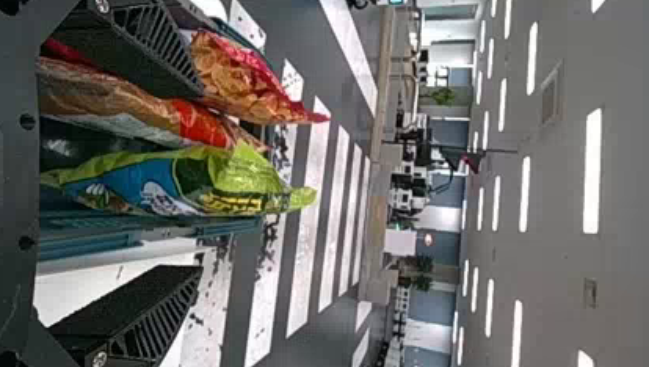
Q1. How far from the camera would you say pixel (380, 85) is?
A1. roughly 6.537 meters

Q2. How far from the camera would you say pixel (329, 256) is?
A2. roughly 4.200 meters

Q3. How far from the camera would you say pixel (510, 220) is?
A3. roughly 6.610 meters

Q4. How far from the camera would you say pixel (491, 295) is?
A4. roughly 7.622 meters

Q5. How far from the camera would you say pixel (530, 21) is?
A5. roughly 6.357 meters

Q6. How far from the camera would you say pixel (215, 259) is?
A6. roughly 1.876 meters

